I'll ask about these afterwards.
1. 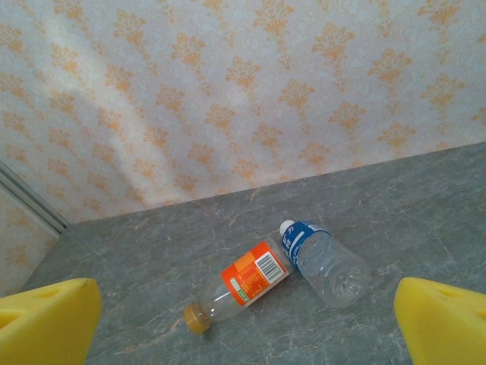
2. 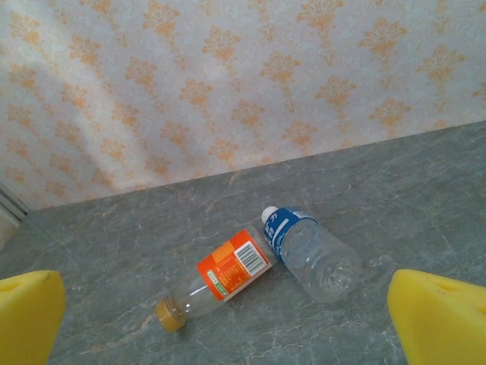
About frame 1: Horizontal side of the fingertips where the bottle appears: right
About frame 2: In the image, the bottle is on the right.
